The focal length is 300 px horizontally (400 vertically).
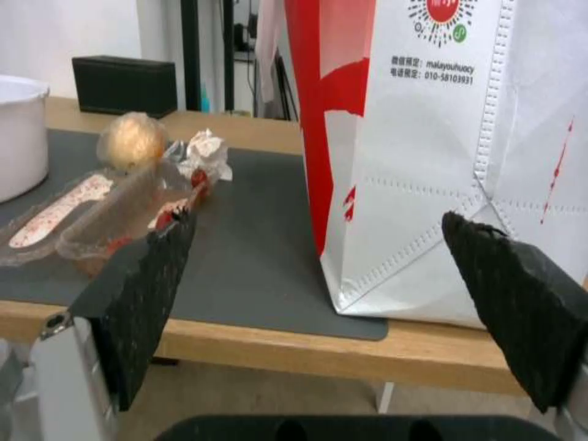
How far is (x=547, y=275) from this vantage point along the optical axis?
0.080 metres

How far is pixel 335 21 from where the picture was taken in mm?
215

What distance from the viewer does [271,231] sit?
14.88 inches

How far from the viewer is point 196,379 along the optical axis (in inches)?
44.59

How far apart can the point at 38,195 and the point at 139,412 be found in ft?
2.728

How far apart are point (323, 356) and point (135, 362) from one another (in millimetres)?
181

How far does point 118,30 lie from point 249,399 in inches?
38.68

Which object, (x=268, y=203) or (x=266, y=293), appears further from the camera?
(x=268, y=203)

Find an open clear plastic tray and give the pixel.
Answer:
(98, 214)

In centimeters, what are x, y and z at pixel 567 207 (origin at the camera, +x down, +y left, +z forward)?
(-0.7, -20.5, 22.0)

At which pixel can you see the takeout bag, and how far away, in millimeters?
(441, 154), 220 millimeters

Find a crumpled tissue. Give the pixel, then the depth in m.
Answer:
[207,154], 0.456 m

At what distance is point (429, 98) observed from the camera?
211 millimetres

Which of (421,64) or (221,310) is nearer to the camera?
(421,64)

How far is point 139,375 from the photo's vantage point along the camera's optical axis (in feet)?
0.291

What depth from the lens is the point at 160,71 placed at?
73.7 cm

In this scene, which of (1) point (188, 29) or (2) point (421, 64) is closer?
(2) point (421, 64)

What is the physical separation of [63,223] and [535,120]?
0.448m

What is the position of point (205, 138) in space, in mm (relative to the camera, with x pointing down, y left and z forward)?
(-102, 149, 502)

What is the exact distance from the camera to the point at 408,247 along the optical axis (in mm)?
246
